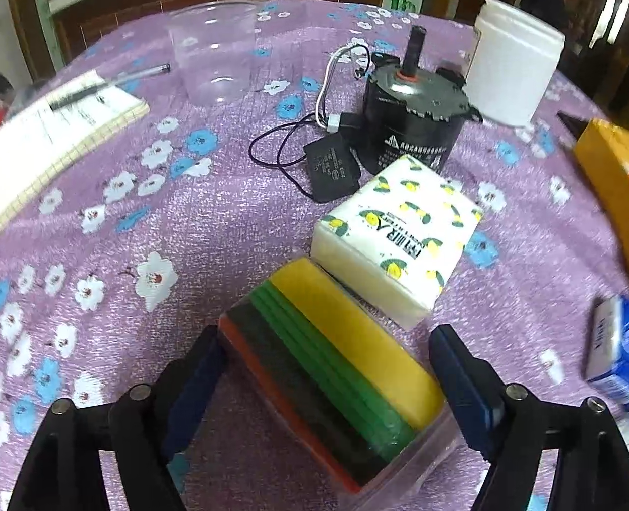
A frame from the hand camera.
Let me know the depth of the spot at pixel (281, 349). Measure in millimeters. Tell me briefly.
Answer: Seen from the camera, the spot at pixel (281, 349) lies at a depth of 98 millimetres.
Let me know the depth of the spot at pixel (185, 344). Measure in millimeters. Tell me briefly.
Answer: Seen from the camera, the spot at pixel (185, 344) lies at a depth of 116 millimetres.
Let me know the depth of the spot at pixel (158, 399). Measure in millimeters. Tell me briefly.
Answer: Seen from the camera, the spot at pixel (158, 399) lies at a depth of 70 millimetres.
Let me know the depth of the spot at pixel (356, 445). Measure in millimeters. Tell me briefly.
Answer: Seen from the camera, the spot at pixel (356, 445) lies at a depth of 81 millimetres.
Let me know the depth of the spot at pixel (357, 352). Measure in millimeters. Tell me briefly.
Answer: Seen from the camera, the spot at pixel (357, 352) lies at a depth of 96 millimetres.
